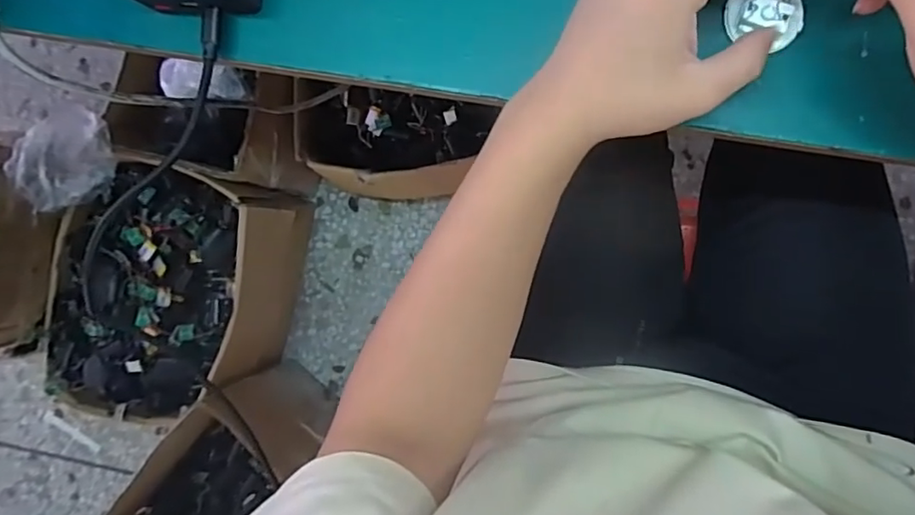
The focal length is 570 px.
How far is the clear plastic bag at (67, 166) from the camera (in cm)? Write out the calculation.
Opposite edges: (20, 199), (105, 121)
True size ~ 16.7 cm
Size in the image = sqrt((105 - 20)**2 + (199 - 121)**2) = 115 px
Distance = focal length * true size / size in the image = 570 * 16.7 / 115 = 82.8 cm
